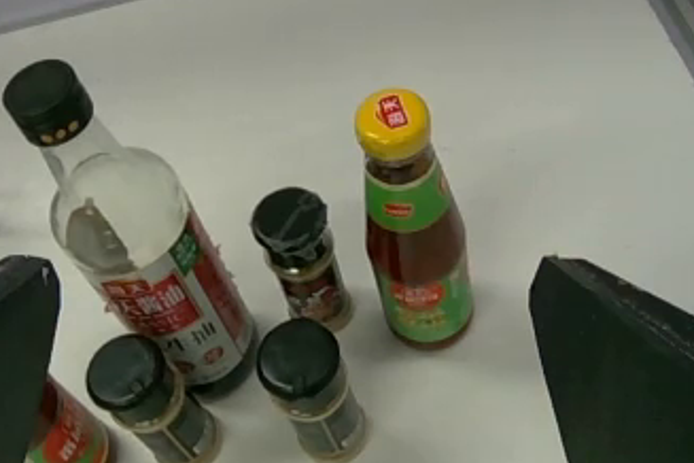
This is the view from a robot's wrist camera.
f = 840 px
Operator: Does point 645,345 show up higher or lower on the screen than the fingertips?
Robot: lower
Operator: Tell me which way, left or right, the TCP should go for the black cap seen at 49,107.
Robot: left
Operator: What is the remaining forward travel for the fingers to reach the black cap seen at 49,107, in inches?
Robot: ~5.8 in
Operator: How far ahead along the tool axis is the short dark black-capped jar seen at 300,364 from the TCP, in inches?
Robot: ~4.1 in
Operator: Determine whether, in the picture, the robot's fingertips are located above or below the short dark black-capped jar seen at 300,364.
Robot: above
